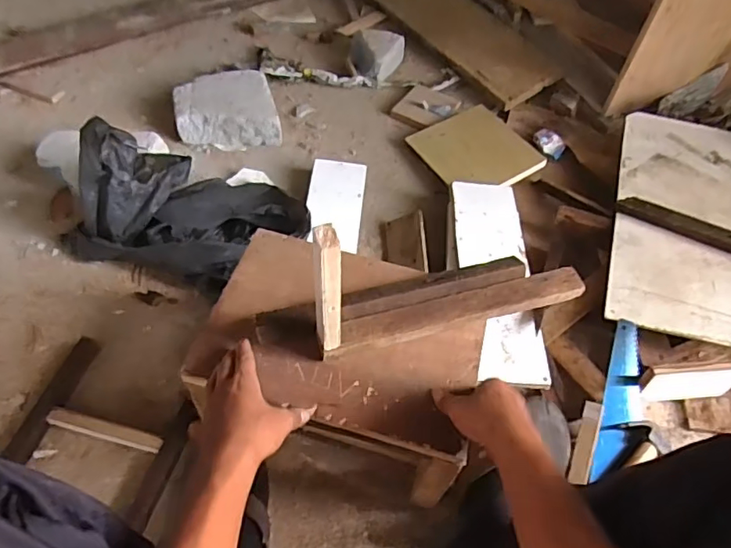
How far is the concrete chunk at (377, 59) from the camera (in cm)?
127.9
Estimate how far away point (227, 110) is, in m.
1.10
